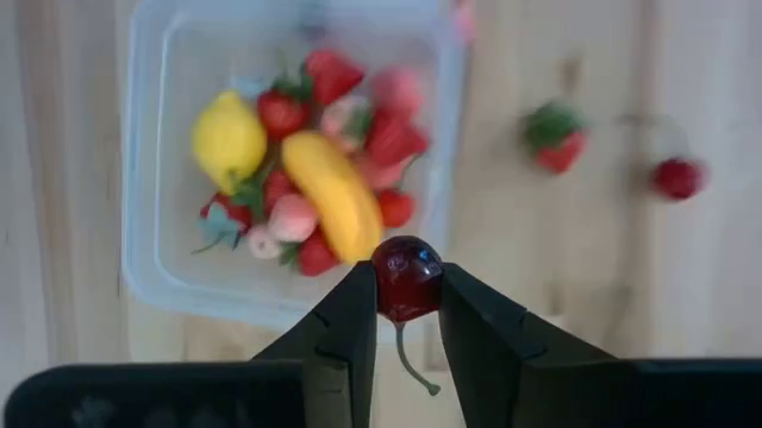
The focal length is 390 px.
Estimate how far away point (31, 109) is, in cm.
28.1
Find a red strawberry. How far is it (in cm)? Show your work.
Position in the image: (335, 73)
Opposite edges: (316, 51), (345, 94)
Apparent size = √((345 − 316)² + (94 − 51)²) = 52 px
Physical size ≈ 2.9 cm
Distance from the camera = focal length × physical size / apparent size = 390 × 2.9 / 52 = 21.8 cm
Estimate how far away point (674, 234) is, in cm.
23.8
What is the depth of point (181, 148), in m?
0.269
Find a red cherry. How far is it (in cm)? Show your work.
Position in the image: (679, 172)
Opposite edges: (677, 158), (677, 200)
Apparent size = 200 − 158 = 42 px
Physical size ≈ 2.4 cm
Distance from the camera = focal length × physical size / apparent size = 390 × 2.4 / 42 = 22.3 cm
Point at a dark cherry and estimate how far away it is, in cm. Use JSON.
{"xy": [406, 260], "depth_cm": 10.1}
